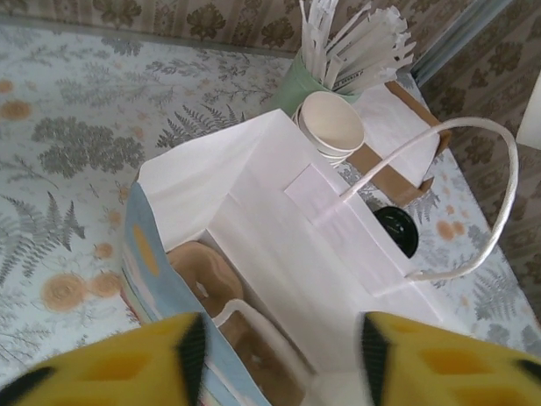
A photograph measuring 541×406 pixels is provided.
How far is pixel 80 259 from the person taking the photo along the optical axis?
15.19 inches

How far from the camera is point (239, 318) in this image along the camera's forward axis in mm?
401

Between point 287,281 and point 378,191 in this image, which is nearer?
point 287,281

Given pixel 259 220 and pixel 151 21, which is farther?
pixel 151 21

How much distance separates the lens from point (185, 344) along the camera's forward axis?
77 millimetres

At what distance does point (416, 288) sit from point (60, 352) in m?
0.342

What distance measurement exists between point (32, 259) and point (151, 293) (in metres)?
0.231

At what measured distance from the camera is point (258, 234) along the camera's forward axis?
1.060 ft

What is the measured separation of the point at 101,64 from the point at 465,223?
702 mm

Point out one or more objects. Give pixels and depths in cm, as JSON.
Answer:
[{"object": "paper bag", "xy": [257, 193], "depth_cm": 28.3}]

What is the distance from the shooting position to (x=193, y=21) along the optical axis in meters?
0.589

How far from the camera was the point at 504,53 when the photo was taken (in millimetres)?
701

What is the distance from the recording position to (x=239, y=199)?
308 mm

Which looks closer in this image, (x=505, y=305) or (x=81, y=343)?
(x=81, y=343)

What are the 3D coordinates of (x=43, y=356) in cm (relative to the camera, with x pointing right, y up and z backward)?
(-22.3, -15.1, -33.8)

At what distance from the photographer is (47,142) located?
428mm

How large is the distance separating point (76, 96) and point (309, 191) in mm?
392

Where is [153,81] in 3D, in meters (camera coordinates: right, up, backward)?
(-0.181, 0.186, -0.527)
